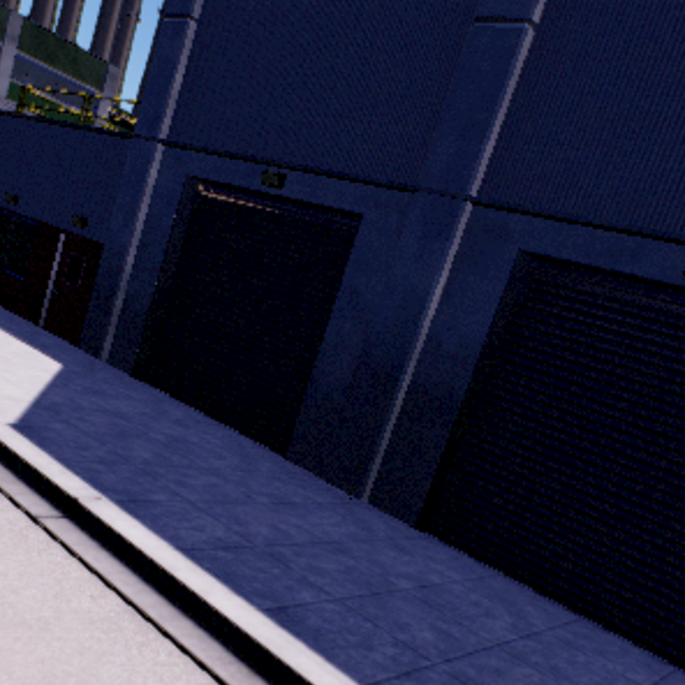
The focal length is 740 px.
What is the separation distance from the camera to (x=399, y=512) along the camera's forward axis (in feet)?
37.9

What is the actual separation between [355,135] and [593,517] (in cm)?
756

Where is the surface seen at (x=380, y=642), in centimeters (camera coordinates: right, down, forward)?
(36, 281, 654)

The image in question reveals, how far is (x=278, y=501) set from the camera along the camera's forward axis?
400 inches

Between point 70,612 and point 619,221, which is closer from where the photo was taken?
point 70,612

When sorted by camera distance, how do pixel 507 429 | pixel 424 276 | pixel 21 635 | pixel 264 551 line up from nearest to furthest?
pixel 21 635, pixel 264 551, pixel 507 429, pixel 424 276

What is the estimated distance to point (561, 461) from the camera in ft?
34.4

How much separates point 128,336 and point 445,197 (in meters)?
8.20

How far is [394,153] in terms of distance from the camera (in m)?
12.9

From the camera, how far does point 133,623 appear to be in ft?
19.4

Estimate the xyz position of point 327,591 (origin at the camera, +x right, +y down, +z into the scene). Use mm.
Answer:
(-159, 2607, 7374)

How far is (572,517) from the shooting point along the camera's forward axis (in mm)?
10225

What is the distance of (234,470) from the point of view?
36.1 ft

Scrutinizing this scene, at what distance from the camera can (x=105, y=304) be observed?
1700 centimetres

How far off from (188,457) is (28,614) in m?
5.42

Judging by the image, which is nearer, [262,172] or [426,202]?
[426,202]

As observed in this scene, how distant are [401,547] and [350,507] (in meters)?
1.42

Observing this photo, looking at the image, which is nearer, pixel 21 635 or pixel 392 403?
pixel 21 635

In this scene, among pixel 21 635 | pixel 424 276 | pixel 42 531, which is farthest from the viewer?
pixel 424 276

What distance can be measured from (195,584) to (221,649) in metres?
0.77

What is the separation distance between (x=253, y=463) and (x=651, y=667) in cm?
645

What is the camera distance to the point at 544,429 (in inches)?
423

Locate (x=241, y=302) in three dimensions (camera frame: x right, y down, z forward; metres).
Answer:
(-2.03, -0.70, 15.08)
